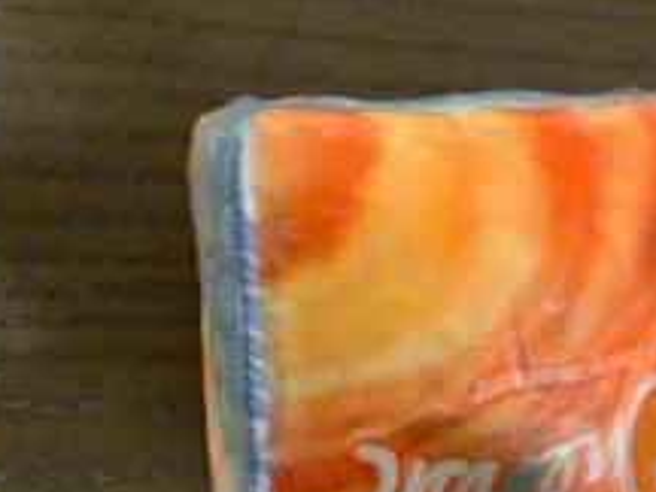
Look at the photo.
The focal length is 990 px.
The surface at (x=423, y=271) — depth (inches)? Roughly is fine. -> 3
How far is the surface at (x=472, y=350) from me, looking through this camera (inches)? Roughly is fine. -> 3
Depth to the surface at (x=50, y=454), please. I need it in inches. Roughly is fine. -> 4
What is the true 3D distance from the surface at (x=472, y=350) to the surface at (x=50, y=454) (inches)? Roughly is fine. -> 2
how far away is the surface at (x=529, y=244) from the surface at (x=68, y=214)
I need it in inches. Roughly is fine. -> 2
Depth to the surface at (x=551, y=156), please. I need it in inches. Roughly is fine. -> 3
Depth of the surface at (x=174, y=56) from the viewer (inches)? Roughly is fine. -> 4
